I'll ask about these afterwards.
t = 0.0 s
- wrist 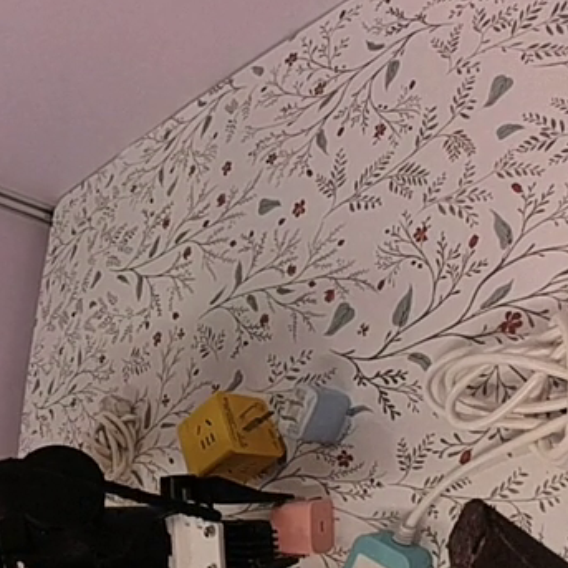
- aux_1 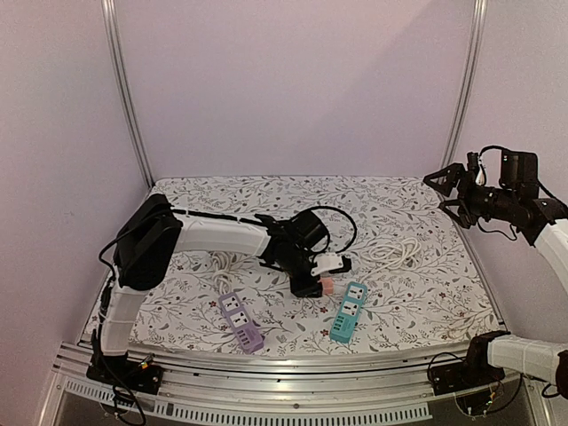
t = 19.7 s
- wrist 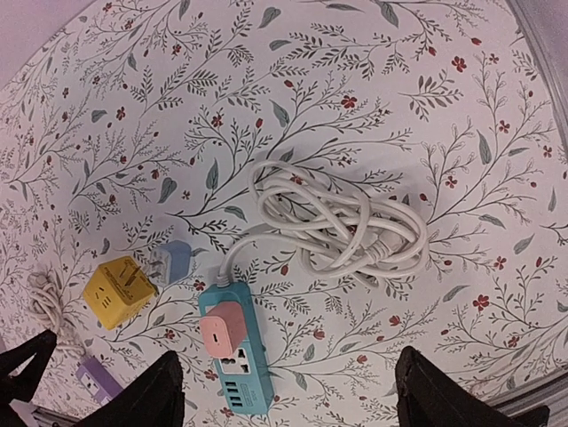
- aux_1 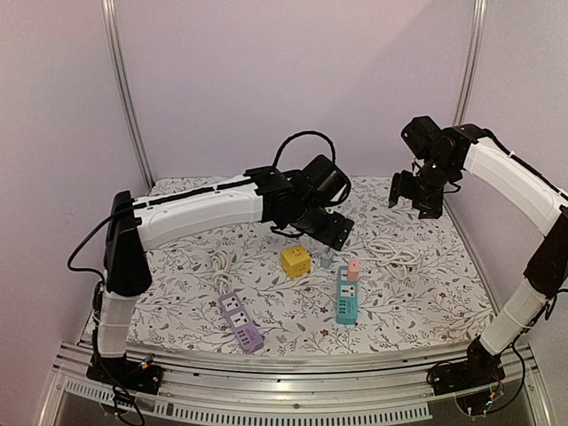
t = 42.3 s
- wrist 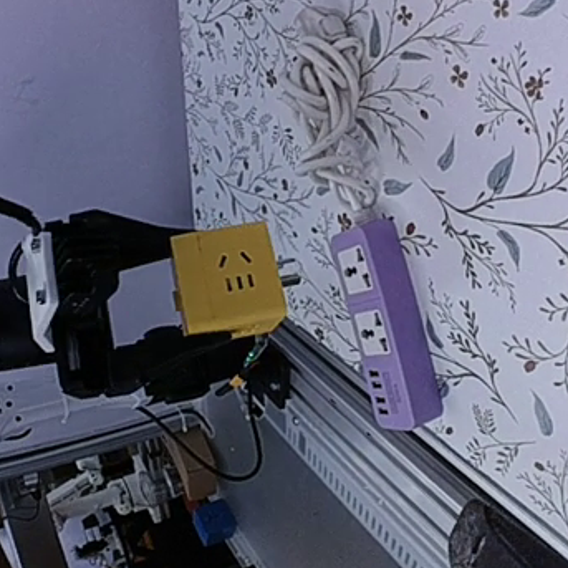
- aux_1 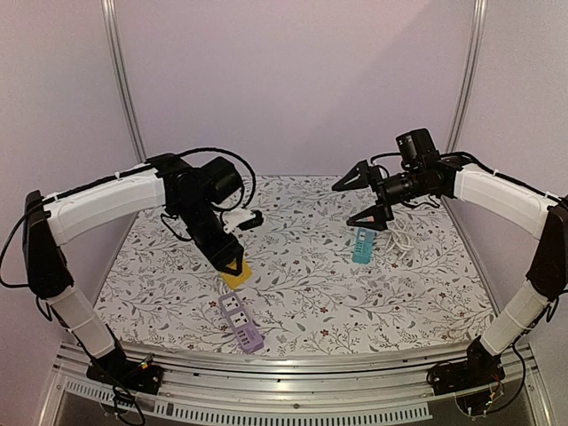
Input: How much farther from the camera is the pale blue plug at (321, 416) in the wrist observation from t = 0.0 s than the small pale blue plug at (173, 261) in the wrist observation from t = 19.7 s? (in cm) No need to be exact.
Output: 12 centimeters
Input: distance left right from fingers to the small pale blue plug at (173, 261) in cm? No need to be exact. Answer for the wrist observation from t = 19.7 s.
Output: Left 11 centimeters
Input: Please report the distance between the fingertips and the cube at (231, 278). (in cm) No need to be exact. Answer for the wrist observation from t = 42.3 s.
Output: Approx. 23 centimeters
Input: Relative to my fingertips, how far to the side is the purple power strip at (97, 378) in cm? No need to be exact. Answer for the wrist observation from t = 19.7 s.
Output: Left 29 centimeters
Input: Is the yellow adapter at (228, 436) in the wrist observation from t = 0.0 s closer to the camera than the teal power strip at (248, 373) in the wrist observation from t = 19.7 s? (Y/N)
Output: N
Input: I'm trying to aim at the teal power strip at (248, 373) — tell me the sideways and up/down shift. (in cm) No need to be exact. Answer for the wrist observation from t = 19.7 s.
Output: Left 4 centimeters and down 19 centimeters
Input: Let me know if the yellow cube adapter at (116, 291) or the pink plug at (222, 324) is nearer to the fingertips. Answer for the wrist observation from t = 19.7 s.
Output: The pink plug
